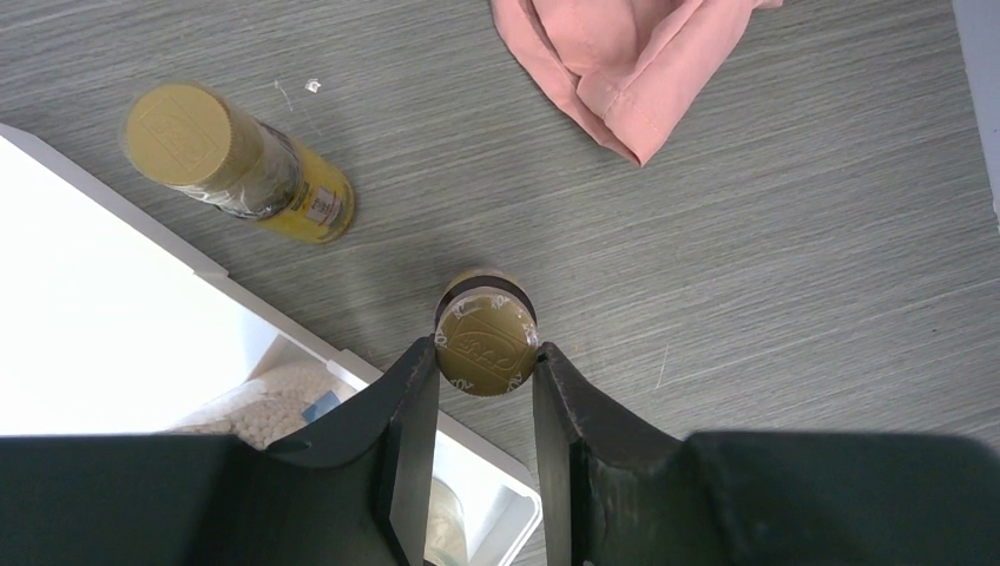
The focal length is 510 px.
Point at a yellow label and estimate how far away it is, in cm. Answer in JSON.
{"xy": [314, 221], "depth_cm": 22.2}
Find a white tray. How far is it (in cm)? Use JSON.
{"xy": [508, 530], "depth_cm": 27.9}
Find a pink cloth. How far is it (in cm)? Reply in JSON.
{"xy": [623, 58], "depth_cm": 28.5}
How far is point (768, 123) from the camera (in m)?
0.307
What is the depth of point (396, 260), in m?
0.290
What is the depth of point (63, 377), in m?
0.273
